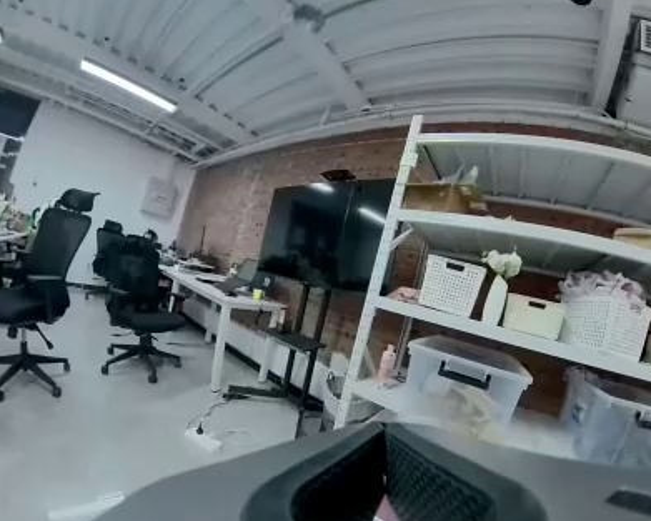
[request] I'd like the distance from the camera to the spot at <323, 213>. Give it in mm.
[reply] Measured from the camera, the spot at <323, 213> is 1693 mm away.
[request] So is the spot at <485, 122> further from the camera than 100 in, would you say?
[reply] no
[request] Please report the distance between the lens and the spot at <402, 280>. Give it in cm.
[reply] The spot at <402, 280> lies at roughly 170.6 cm from the camera.
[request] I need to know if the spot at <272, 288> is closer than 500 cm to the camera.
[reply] yes
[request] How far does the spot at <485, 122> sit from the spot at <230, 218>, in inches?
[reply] The actual distance between the spot at <230, 218> and the spot at <485, 122> is close to 118.9 in.
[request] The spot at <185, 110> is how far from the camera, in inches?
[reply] The spot at <185, 110> has a depth from the camera of 118.4 in.
